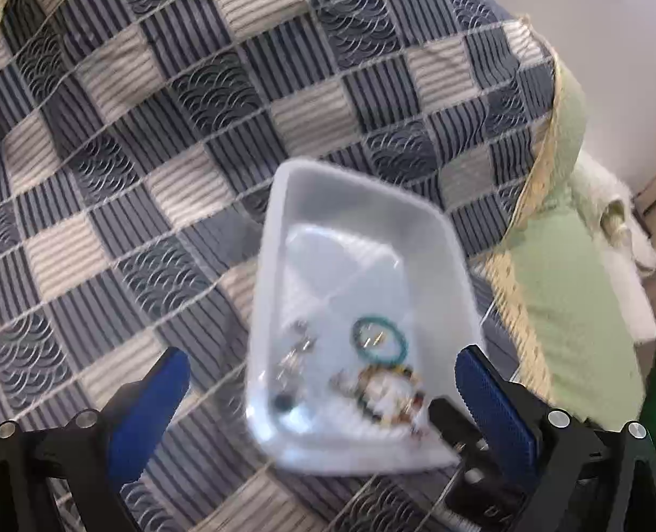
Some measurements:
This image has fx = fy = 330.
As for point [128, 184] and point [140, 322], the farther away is point [128, 184].
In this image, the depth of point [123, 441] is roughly 61 millimeters.
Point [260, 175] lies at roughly 337 millimeters from the camera.
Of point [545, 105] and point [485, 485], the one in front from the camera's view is point [485, 485].
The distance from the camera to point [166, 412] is 87 millimeters.
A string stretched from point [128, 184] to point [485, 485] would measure 385 millimeters.
